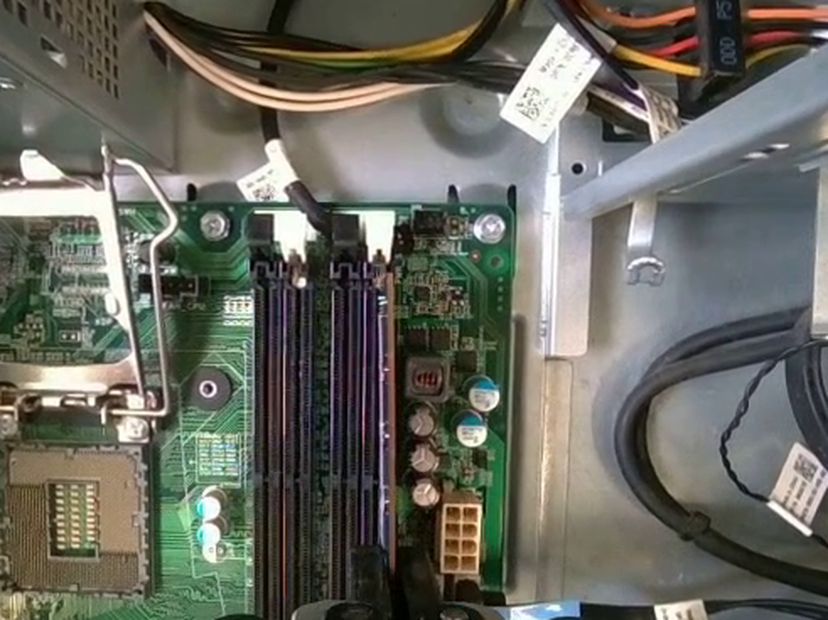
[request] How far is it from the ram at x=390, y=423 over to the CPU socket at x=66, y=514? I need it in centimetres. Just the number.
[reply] 9.4
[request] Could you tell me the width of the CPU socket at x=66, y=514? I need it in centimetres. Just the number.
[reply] 4.0
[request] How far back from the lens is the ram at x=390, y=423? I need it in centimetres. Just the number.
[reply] 16.7
